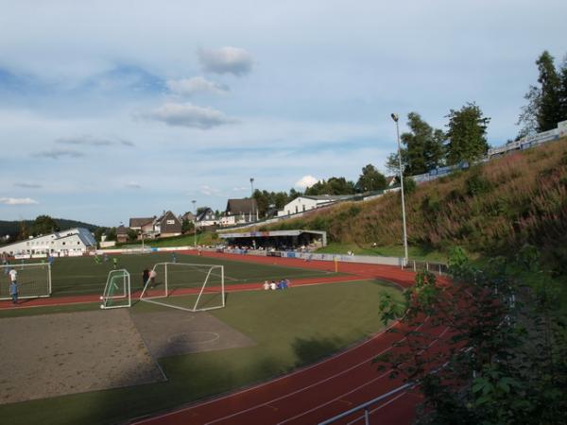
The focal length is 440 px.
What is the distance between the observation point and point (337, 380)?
42.3ft

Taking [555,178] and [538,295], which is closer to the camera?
[538,295]

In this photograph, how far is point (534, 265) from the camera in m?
4.81

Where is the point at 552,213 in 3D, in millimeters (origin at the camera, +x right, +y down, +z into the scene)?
(19620, 103, 32469)

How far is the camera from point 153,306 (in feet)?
84.6

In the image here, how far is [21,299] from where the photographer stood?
28891mm

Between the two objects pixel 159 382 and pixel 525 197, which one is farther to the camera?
pixel 525 197

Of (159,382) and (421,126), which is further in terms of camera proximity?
(421,126)

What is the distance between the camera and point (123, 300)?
91.2ft

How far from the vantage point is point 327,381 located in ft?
42.2

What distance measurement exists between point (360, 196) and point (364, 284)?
4171 centimetres

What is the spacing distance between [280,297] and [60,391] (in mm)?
17062

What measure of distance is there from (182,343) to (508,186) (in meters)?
34.2

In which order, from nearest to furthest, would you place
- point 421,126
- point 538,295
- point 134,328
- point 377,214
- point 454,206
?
point 538,295 → point 134,328 → point 454,206 → point 377,214 → point 421,126

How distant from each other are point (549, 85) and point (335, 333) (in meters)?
61.9

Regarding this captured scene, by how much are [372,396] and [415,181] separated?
49.8 meters

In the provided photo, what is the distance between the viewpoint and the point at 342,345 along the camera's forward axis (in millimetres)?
16750

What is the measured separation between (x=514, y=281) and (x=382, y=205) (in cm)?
5808

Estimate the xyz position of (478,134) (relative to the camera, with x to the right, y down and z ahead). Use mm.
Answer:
(29030, -11598, 66188)

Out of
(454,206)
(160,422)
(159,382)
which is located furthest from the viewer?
(454,206)

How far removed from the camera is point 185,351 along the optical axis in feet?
53.0

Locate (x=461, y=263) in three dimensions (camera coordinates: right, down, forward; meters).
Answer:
(2.04, 0.58, 5.09)

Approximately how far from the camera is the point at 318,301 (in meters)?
26.0
